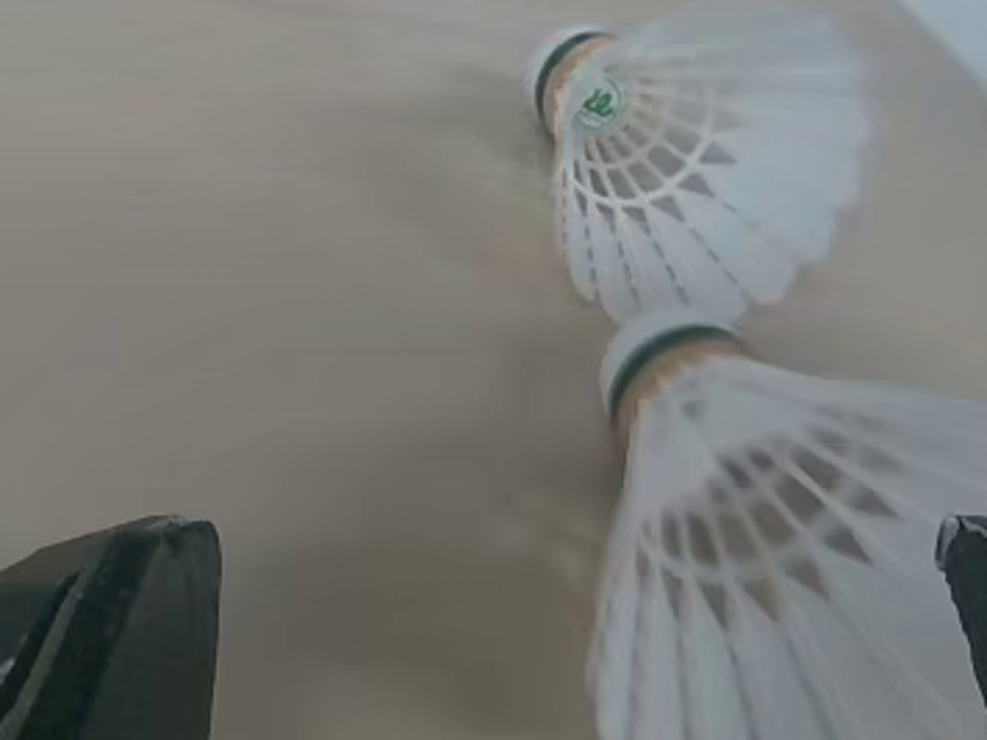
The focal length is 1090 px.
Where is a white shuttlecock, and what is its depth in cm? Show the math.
Pixel: (711, 126)
Endpoints: (554, 191), (868, 132)
Apparent size = √((868 − 554)² + (191 − 132)²) = 319 px
Actual size ≈ 6.4 cm
Distance = focal length × actual size / apparent size = 1090 × 6.4 / 319 = 21.9 cm
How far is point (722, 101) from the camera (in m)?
0.220
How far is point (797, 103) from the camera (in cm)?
21.9
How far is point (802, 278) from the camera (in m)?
0.239
